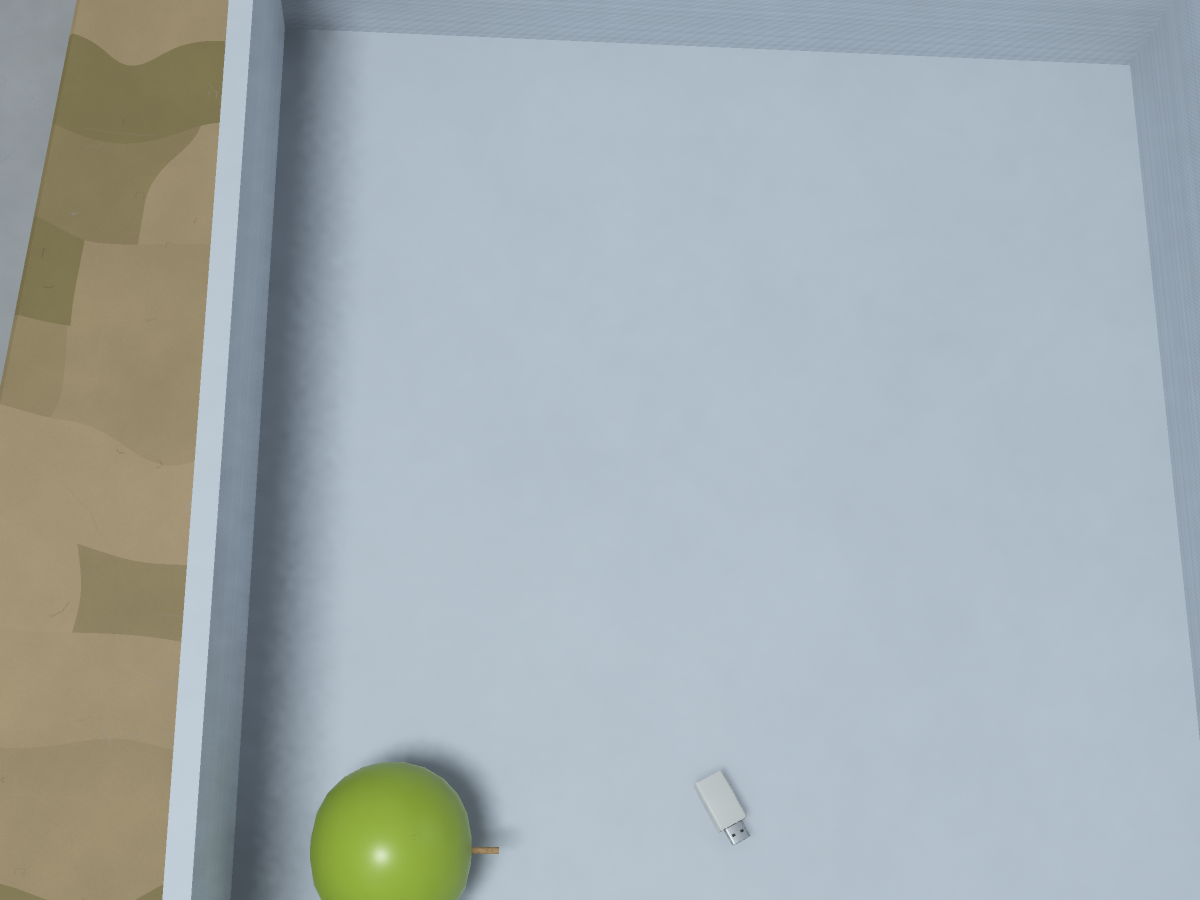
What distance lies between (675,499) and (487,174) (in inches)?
6.54

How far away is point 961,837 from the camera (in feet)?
2.453

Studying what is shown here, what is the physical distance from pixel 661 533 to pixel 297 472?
150 millimetres

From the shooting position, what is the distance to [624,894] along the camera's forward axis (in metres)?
0.730

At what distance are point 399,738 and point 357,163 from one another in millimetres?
250

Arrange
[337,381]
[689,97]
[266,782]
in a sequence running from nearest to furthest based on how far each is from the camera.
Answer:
[266,782] < [337,381] < [689,97]

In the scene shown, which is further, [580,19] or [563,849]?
[580,19]

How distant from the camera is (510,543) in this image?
77.2cm

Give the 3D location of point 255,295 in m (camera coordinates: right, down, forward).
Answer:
(-0.135, -0.061, 0.748)

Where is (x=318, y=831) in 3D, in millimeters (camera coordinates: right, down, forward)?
(-101, 137, 682)

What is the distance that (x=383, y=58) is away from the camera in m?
0.840

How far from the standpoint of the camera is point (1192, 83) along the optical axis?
79.5 centimetres

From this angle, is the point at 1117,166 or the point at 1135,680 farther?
the point at 1117,166

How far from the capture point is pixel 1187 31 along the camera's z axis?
0.802 meters

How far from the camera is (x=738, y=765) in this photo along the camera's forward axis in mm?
750

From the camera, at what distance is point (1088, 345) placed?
82.2 cm

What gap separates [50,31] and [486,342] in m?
1.070

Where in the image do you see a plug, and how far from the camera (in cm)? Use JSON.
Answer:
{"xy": [723, 807], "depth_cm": 73.6}
